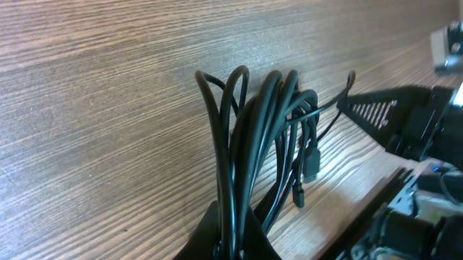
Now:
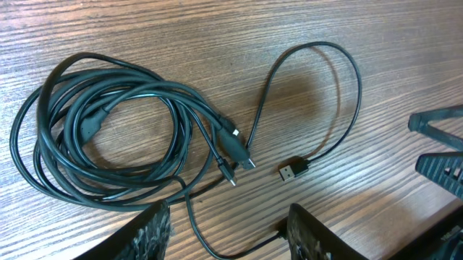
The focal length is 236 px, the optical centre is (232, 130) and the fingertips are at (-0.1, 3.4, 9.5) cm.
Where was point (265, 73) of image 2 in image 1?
[175, 94]
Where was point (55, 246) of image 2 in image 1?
out of view
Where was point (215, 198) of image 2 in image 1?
[142, 223]
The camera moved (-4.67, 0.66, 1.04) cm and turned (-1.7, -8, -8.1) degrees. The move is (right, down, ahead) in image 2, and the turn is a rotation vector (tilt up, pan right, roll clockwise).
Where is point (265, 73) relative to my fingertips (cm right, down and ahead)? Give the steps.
Same point in image 1: (175, 94)
Lens distortion: small
With the camera's turn undone = (175, 94) rotated by (1.7, 8, 8.1) degrees = (215, 82)
Parallax in x = 215 - 265 = -50 px
Pixels from centre = 215 - 232 = -17 px
Depth = (focal length · move right - pixels from centre · move ahead) / parallax = (236 · (-4.67) - (-17) · 1.04) / (-50) = (-1102.12 - (-17.68)) / (-50) = -1084.44 / (-50) = 21.7 cm
Right of the camera = (x - centre x) · depth / focal length = (265 - 232) · 21.7 / 236 = 3.0 cm
Down from the camera = (y - centre y) · depth / focal length = (73 - 130) · 21.7 / 236 = -5.2 cm
Offset = (right, down, depth) - fingertips = (3.0, -5.2, 21.7) - (-0.1, 3.4, 9.5) = (3.1, -8.6, 12.2) cm
Between the fingers? no
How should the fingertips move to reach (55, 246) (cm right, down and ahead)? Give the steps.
Same point in image 1: out of view, so can't triangulate
Estimated depth ≈ 16.6 cm
Right of the camera ≈ -12.6 cm
Down from the camera ≈ 8.3 cm
Offset = (right, down, depth) - fingertips = (-12.6, 8.3, 16.6) - (-0.1, 3.4, 9.5) = (-12.5, 4.9, 7.1) cm
Between the fingers? no
